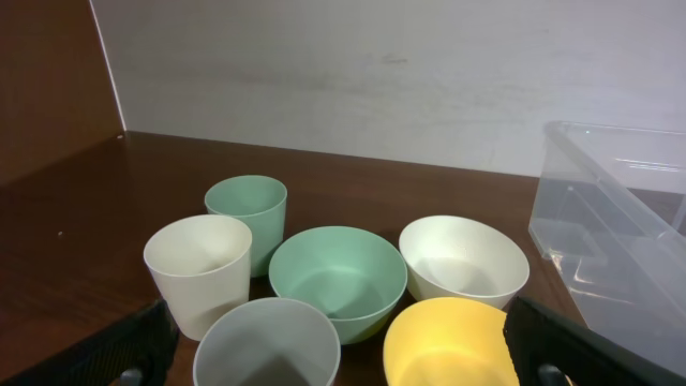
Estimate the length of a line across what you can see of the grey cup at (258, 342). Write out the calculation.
Actual size ~ 7.6 cm
Edge pixels: (202, 342), (339, 342)
Apparent size = 339 - 202 = 137 px
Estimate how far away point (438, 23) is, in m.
0.516
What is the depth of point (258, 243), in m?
0.327
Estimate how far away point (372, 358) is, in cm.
28.2
